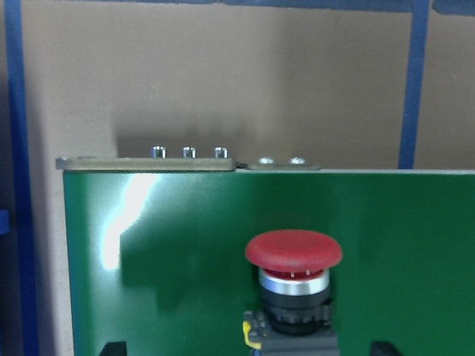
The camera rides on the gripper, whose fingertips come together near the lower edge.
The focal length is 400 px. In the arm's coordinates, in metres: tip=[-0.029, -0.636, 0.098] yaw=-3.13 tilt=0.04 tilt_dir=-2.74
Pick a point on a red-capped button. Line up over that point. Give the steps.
Red-capped button: at (282, 250)
Going straight down, the gripper lands at: (247, 326)
Offset right in the image ≈ 0.016 m
Offset up in the image ≈ 0.036 m
Image right, in the arm's axes = (cos(yaw), sin(yaw)) = (cos(-3.13), sin(-3.13)) = (-1.000, -0.012)
Image up, in the arm's axes = (-sin(yaw), cos(yaw)) = (0.012, -1.000)
Move = offset right × image right + offset up × image up = 0.016 × (-1.000, -0.012) + 0.036 × (0.012, -1.000) = (-0.016, -0.036) m
Target = tip + move = (-0.029, -0.636) + (-0.016, -0.036) = (-0.045, -0.672) m
Length of the move = √((-0.016)² + (-0.036)²) = 0.039 m
Lined up before moving (within 0.02 m)? 0.039 ≥ 0.02, so no
